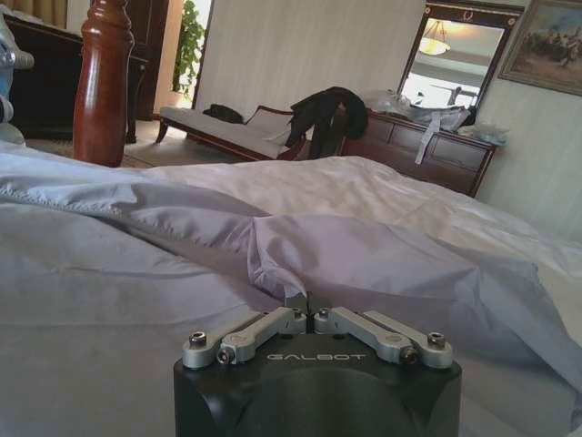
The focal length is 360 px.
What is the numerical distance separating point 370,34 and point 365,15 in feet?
0.598

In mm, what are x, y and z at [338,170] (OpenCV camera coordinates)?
(165, -160, 1133)

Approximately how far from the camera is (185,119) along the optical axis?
362.9cm

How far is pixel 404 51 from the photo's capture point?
10.501 ft

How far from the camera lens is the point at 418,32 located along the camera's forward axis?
3087 mm

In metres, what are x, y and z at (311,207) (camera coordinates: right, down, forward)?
(0.044, -0.025, 0.635)

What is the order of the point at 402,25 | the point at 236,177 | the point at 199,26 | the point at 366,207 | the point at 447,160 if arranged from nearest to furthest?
1. the point at 236,177
2. the point at 366,207
3. the point at 447,160
4. the point at 402,25
5. the point at 199,26

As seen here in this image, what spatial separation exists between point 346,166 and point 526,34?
2593mm

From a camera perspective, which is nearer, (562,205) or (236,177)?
(236,177)

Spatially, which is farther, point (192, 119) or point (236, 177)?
point (192, 119)

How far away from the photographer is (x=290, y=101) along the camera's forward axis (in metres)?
3.827

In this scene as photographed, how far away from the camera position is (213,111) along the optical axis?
4.016m

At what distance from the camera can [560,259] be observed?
2.801ft

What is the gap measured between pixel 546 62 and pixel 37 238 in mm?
3533

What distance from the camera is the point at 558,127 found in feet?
9.105

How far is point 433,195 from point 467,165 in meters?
1.714

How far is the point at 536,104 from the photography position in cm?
281.9
